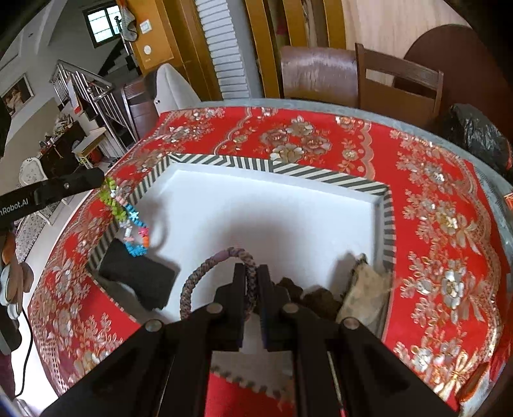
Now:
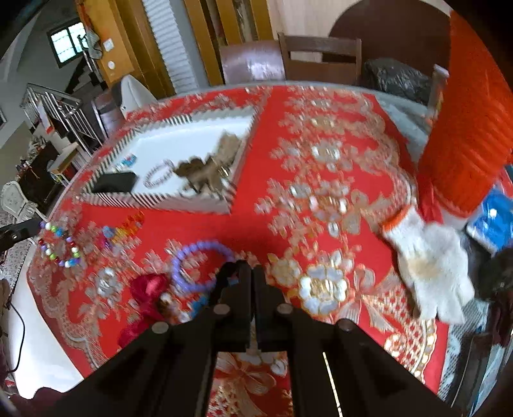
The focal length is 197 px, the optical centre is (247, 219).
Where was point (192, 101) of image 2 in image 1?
[256, 118]
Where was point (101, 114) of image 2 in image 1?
[130, 105]
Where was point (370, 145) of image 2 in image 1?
[482, 269]
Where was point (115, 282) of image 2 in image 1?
out of view
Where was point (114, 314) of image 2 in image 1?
out of view
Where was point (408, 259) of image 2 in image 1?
out of view
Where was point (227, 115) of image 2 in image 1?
[337, 181]
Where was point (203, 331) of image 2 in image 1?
on the gripper
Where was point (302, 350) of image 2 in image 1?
on the gripper
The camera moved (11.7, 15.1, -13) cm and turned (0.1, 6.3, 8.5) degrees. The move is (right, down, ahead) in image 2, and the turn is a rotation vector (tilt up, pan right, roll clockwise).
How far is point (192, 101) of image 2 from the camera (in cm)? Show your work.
In image 1: (256, 118)
Lens distortion: too large to triangulate
Depth: about 52.4 cm
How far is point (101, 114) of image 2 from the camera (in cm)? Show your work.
In image 1: (130, 105)
Lens distortion: too large to triangulate
Depth: about 90.8 cm
